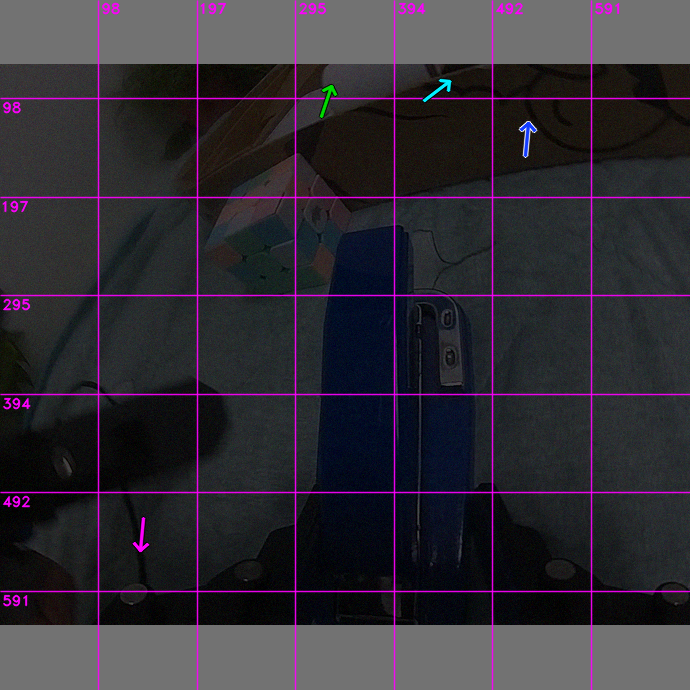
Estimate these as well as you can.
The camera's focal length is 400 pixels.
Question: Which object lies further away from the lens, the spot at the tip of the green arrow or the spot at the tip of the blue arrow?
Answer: The spot at the tip of the green arrow.

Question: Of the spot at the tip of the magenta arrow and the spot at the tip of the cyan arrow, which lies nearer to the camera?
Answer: The spot at the tip of the cyan arrow.

